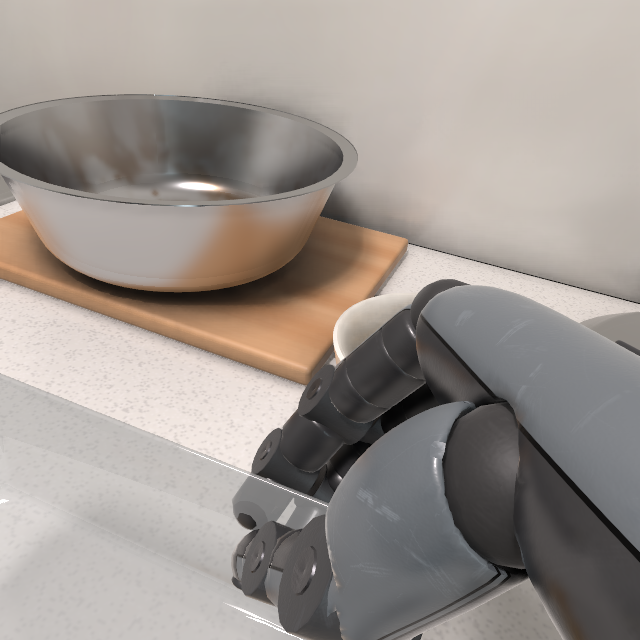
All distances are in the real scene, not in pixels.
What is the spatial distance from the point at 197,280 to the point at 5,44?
462mm

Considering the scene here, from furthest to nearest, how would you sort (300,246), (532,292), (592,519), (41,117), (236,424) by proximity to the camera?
(532,292)
(41,117)
(300,246)
(236,424)
(592,519)

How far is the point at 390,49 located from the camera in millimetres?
480

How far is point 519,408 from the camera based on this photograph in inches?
3.26

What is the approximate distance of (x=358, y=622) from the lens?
0.100 meters

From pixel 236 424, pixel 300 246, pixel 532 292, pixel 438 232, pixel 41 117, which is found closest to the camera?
pixel 236 424

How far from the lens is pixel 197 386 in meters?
0.345

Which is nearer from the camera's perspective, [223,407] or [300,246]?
[223,407]

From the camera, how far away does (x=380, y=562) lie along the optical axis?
0.300 feet

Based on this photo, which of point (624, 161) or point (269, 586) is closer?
point (269, 586)

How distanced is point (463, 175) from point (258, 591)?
1.438ft

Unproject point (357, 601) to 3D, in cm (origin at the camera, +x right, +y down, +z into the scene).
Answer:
(0.6, 4.8, 9.8)

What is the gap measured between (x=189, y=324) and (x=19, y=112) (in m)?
0.225

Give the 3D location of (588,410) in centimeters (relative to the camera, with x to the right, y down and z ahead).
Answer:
(3.4, 1.2, 7.3)

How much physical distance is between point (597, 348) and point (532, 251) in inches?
17.91

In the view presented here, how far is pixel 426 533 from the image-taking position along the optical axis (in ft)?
0.279

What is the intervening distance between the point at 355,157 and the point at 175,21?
0.257 m

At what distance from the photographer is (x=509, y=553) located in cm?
8.1

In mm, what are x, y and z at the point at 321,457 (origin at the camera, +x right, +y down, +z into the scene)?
(0, 40, 166)

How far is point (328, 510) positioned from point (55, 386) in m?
0.274

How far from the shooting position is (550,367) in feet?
0.277

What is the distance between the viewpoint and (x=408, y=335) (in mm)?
140

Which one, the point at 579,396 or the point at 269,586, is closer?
the point at 579,396
